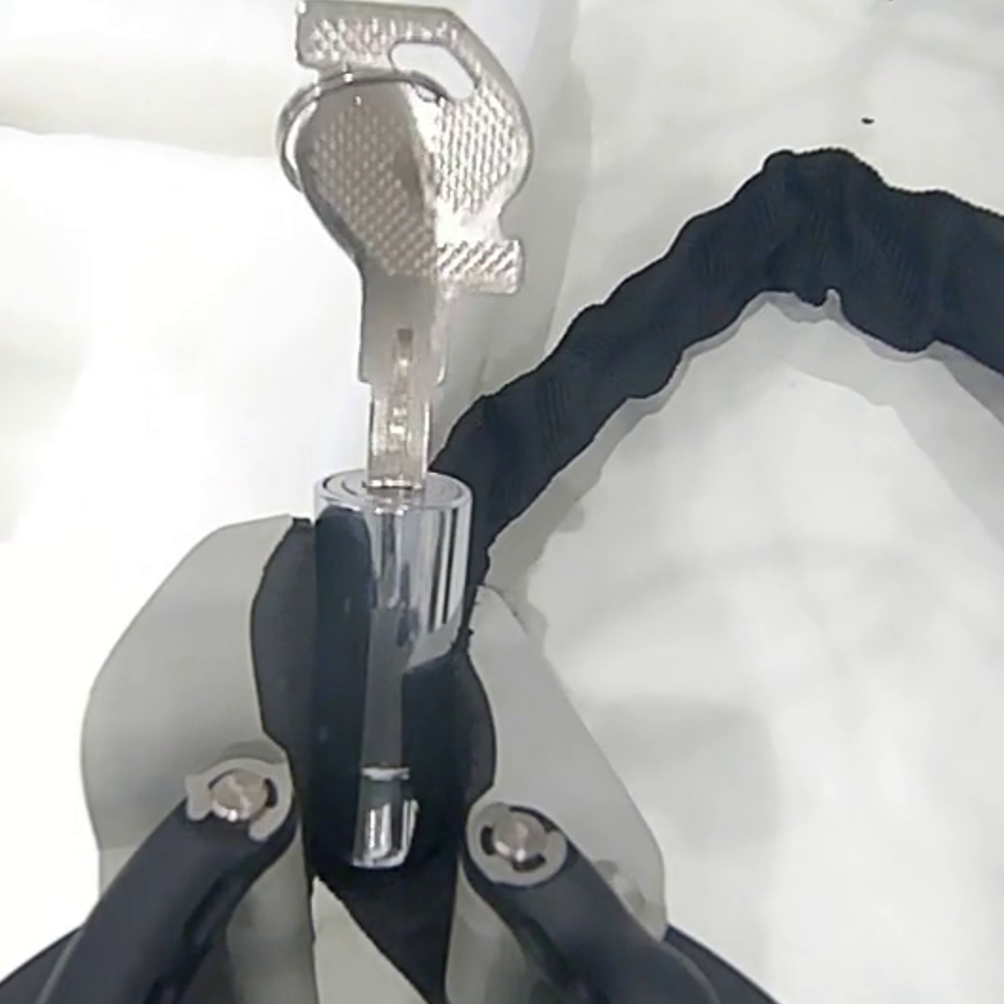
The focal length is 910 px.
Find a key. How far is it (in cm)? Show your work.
Pixel: (407, 167)
Edge pixels: (377, 485), (417, 8)
Span in pixels = sqrt((417 - 377)**2 + (485 - 8)**2) = 479 px
Actual span ~ 5.6 cm
Distance from the camera = focal length * actual span / span in pixels = 910 * 5.6 / 479 = 10.6 cm
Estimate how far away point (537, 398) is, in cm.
18.8
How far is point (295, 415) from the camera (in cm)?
17.5
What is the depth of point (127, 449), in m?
0.181
